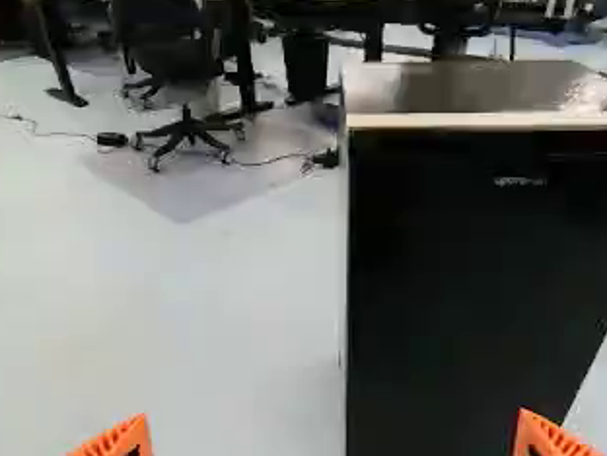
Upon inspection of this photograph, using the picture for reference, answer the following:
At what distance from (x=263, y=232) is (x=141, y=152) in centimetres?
126.5

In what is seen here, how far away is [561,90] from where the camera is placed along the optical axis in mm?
763

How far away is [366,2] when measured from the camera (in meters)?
2.10

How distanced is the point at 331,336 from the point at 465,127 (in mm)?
936

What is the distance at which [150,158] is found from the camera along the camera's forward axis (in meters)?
2.65

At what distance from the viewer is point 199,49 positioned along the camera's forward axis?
2.25 m

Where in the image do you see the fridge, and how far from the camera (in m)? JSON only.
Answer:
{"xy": [520, 275], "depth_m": 0.707}

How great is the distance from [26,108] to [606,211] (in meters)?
4.11

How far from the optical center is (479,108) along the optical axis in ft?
2.27

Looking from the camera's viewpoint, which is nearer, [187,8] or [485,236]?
[485,236]

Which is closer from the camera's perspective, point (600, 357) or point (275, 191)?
point (600, 357)

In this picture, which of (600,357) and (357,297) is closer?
(357,297)

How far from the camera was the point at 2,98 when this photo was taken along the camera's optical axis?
4.14 metres

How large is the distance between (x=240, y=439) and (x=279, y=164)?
1.79 metres

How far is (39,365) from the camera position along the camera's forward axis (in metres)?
1.38

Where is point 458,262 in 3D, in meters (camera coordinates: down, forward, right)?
(0.053, 0.700, 0.237)

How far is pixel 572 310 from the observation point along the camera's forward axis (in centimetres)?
73.7

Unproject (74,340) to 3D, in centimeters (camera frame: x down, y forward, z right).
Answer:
(35.9, 147.7, -72.3)
